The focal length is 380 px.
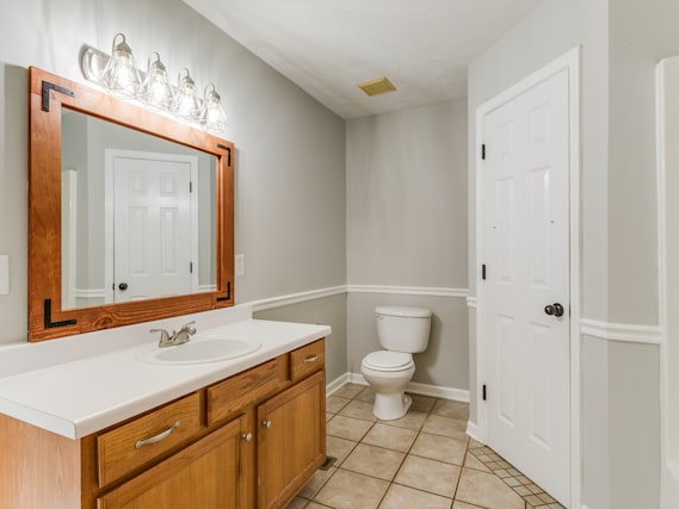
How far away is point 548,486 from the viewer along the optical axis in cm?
186

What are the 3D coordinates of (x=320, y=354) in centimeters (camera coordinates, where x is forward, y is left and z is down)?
(190, 10, 50)

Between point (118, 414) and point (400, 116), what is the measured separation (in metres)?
3.02

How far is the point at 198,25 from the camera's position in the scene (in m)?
1.90

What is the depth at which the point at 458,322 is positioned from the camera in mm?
3059

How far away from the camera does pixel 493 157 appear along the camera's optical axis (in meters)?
2.27

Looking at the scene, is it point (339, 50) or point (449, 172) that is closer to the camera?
point (339, 50)

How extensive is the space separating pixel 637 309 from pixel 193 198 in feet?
6.56

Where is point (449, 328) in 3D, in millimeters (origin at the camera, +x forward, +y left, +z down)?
(3095, -885, 598)

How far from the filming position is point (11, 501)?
1.03 meters

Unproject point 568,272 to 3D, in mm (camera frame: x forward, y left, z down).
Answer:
(1753, -1042, 82)

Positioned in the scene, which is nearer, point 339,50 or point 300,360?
point 300,360

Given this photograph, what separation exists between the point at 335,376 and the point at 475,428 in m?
1.22

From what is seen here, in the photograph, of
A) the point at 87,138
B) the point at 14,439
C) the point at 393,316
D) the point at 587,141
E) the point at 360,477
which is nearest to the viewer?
the point at 14,439

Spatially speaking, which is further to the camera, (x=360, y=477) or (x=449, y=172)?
(x=449, y=172)

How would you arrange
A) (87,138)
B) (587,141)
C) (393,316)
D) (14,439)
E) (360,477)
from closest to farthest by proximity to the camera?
1. (14,439)
2. (87,138)
3. (587,141)
4. (360,477)
5. (393,316)

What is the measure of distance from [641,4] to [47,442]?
8.06ft

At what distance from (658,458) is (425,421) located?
4.58ft

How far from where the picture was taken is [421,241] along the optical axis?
3206 mm

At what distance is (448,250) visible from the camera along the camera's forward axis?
3104 millimetres

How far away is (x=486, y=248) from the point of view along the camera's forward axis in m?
2.34

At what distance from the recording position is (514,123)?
2.10m

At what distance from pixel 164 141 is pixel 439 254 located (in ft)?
7.26
